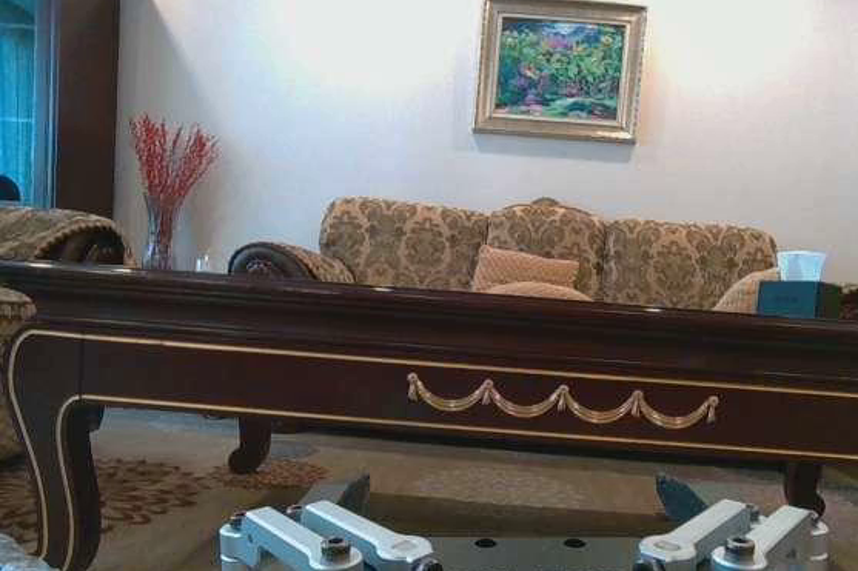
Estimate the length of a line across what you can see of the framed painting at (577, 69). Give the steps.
Real size ≈ 79.1 cm
Opposite edges: (479, 62), (640, 74)
Apparent size = √((640 − 479)² + (74 − 62)²) = 161 px
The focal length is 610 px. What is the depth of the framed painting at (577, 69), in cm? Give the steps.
Distance = focal length × real size ÷ apparent size = 610 × 79.1 ÷ 161 = 299.7 cm
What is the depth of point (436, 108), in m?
2.986
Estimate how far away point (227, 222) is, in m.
3.036
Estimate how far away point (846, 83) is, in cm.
291.0
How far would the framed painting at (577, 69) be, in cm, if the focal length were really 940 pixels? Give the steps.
Distance = focal length × real size ÷ apparent size = 940 × 79.1 ÷ 161 = 461.8 cm
